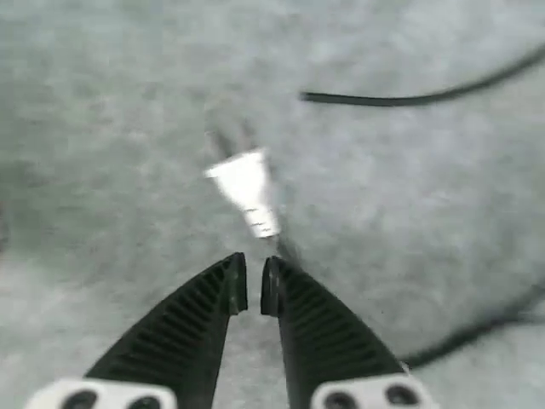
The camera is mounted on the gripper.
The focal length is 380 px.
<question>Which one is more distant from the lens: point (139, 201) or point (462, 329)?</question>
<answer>Point (462, 329) sits farther back.</answer>
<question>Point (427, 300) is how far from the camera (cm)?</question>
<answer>About 20.4 centimetres.</answer>
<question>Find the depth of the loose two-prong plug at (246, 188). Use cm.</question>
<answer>16.6 centimetres, roughly.</answer>
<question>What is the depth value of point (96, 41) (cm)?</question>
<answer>15.4 centimetres.</answer>
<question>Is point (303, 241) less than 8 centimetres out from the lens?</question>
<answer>No</answer>
